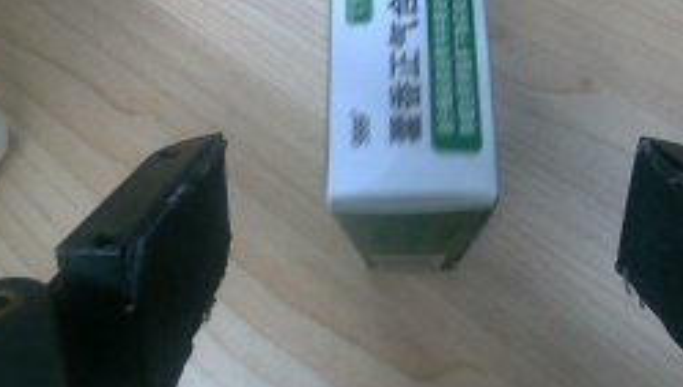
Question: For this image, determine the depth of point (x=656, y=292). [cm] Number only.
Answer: 9.1

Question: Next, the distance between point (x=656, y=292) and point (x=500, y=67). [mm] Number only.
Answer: 120

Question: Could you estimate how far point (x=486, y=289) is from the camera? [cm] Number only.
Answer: 18.1

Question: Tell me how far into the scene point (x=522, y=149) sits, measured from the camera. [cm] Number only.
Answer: 18.9

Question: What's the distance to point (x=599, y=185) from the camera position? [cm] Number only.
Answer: 18.5

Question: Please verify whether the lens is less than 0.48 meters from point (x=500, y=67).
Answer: Yes.

